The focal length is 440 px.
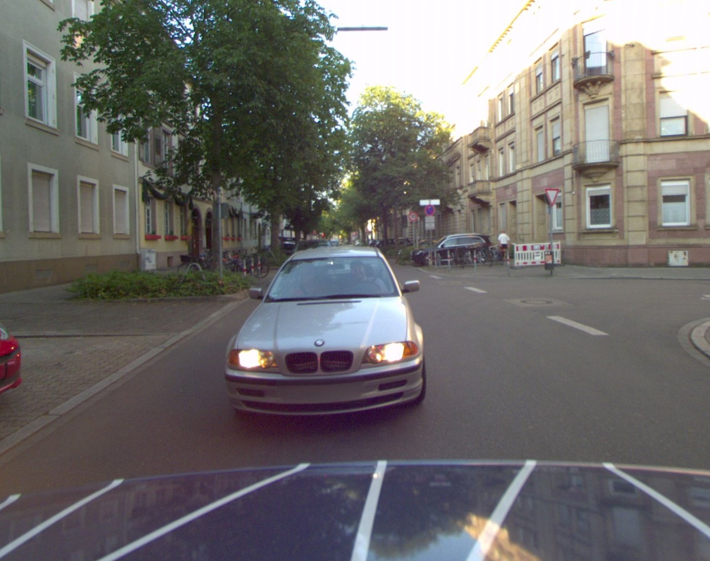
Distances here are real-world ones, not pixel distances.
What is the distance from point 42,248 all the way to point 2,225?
5.82 ft

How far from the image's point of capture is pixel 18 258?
13.5 m

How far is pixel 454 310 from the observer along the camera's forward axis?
9547 mm

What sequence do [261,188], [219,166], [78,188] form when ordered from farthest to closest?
1. [261,188]
2. [78,188]
3. [219,166]

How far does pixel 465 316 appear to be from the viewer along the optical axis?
8.75 meters

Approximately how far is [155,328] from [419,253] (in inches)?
651

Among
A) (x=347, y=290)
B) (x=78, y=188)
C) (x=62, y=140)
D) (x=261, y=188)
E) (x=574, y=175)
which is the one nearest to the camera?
(x=347, y=290)

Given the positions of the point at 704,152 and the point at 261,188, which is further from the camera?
the point at 261,188

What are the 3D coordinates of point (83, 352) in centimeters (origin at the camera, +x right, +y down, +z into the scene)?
(-419, 109, 732)

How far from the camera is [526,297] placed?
11.2 meters

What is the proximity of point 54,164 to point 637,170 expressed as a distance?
21.3 m

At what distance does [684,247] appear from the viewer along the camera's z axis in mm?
16414

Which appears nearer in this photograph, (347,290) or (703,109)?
(347,290)

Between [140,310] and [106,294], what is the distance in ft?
5.28

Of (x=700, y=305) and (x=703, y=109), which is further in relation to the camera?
(x=703, y=109)

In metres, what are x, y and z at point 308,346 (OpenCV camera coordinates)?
(-0.36, 0.53, 3.78)

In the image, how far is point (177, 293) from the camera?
12.0 metres

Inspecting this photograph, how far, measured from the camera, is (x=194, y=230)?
29.8 metres

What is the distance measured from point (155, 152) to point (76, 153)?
688cm

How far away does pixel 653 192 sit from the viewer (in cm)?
1660

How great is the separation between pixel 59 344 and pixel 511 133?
24.3 meters

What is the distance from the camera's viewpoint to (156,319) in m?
9.88

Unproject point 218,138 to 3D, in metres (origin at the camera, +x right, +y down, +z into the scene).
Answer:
(-4.04, -4.29, 13.22)
